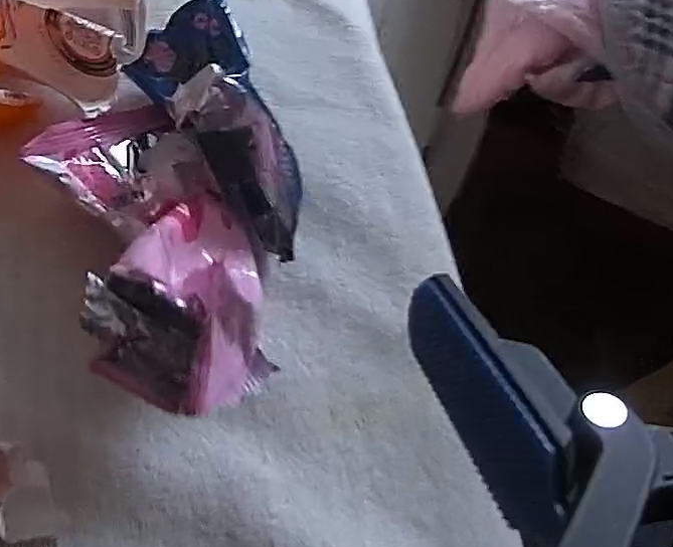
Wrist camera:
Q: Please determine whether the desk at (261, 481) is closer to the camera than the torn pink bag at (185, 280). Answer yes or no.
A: no
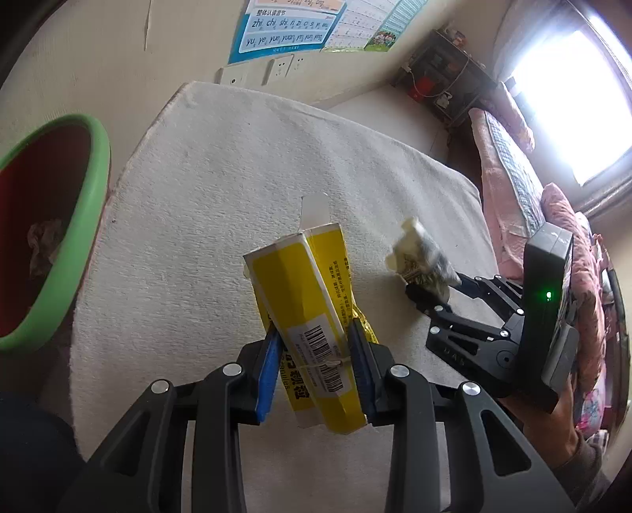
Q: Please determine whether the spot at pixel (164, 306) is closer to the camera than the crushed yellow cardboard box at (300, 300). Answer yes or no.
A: no
